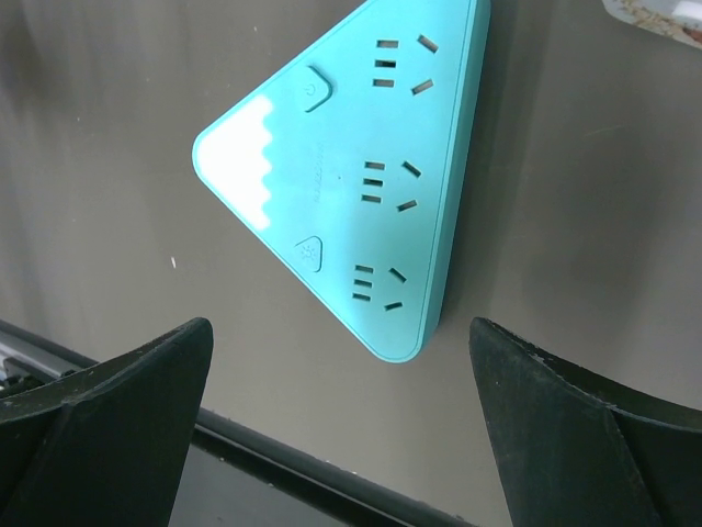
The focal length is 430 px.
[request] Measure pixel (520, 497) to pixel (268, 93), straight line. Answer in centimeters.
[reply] 15.9 centimeters
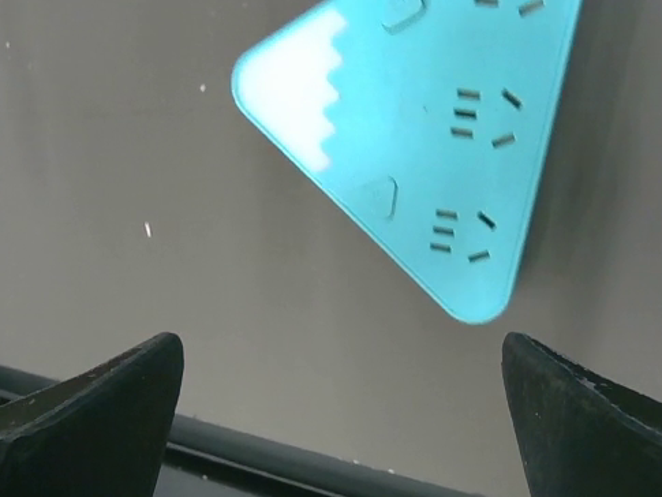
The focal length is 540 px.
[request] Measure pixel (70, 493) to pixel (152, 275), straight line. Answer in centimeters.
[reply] 24.0 centimeters
